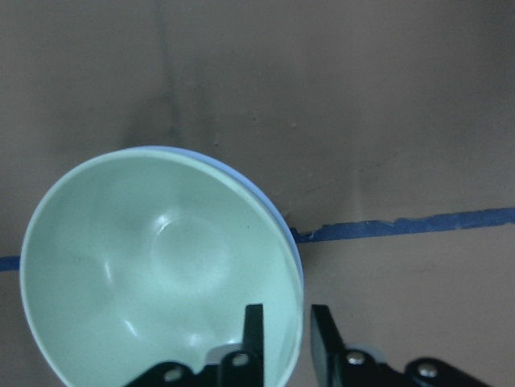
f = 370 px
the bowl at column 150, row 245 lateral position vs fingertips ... Left: 7.5 centimeters
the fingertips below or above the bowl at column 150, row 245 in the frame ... Below
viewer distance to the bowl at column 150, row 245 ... 21.5 centimeters
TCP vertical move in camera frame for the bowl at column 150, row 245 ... Up
